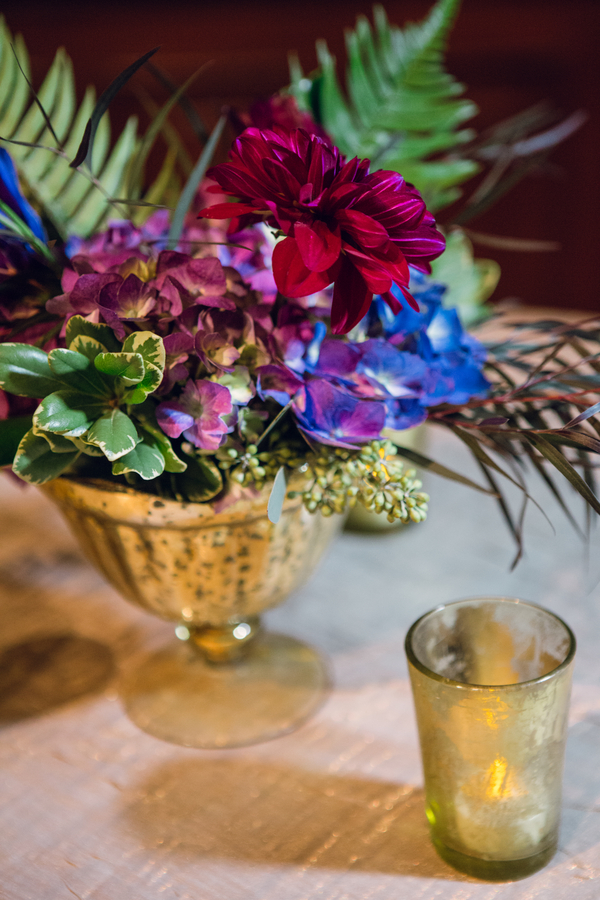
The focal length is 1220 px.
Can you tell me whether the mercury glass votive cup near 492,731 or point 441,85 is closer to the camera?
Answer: The mercury glass votive cup near 492,731
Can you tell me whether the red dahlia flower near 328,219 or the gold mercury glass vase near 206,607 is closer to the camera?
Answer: The red dahlia flower
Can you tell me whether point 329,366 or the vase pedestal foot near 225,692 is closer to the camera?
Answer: Point 329,366
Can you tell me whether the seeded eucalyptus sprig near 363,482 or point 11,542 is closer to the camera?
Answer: The seeded eucalyptus sprig near 363,482
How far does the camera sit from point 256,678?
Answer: ~61.7 centimetres
